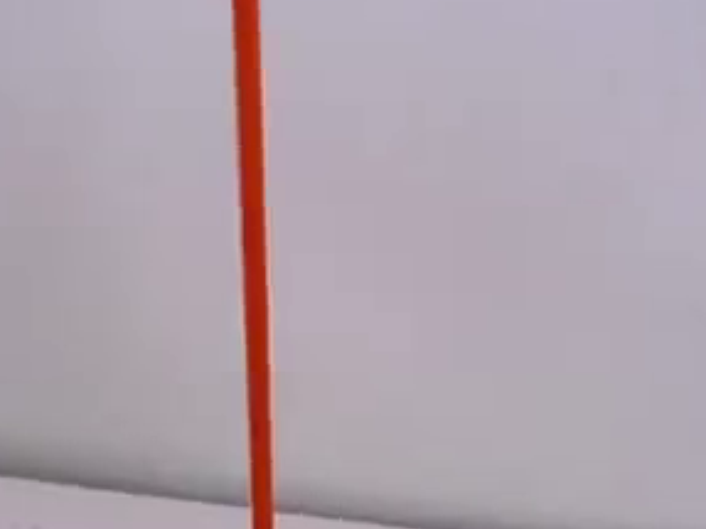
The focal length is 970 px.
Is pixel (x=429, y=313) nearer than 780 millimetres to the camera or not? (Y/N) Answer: Y.
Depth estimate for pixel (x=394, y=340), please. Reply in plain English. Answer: It's roughly 547 millimetres from the lens.
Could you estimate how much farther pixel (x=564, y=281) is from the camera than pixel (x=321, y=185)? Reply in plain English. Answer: Depth difference is 78 millimetres.
